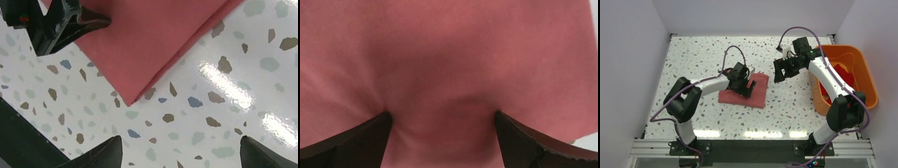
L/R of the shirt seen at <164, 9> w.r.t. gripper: Left.
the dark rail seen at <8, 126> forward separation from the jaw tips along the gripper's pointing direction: 174 mm.
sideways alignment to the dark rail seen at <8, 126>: Left by 297 mm.
